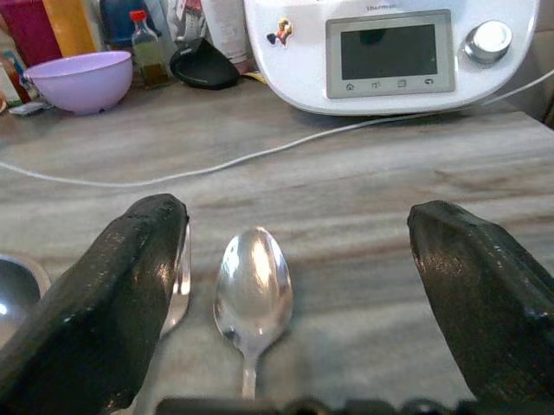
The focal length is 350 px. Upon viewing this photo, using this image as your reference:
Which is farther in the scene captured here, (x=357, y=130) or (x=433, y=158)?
(x=357, y=130)

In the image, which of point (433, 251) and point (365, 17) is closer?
point (433, 251)

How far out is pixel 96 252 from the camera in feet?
0.221

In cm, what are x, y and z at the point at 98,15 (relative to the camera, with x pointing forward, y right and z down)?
(57.2, -28.8, -30.4)

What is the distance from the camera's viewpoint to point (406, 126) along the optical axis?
13.87 inches

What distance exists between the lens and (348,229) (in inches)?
8.92

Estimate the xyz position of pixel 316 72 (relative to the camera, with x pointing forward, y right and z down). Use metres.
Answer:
(0.355, 0.042, -0.132)

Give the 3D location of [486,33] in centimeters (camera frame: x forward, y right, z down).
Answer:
(32.2, 19.6, -15.6)

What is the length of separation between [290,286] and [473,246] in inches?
4.53

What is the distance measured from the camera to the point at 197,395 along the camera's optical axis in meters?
0.146

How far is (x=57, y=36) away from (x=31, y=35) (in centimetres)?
3.7

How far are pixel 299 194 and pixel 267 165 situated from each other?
2.29 inches

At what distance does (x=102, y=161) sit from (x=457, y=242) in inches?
14.11

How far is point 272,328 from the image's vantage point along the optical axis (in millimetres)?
161

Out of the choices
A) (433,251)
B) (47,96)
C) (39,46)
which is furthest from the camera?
(39,46)

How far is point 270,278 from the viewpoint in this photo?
17.3cm

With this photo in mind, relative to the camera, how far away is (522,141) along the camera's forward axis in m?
0.302

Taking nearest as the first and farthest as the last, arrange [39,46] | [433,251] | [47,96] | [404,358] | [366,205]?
1. [433,251]
2. [404,358]
3. [366,205]
4. [47,96]
5. [39,46]

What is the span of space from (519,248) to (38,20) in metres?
0.689

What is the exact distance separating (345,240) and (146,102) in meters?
0.422

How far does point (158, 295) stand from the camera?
0.078 meters

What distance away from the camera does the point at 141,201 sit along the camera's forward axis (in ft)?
0.293

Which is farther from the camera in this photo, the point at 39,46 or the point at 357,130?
the point at 39,46
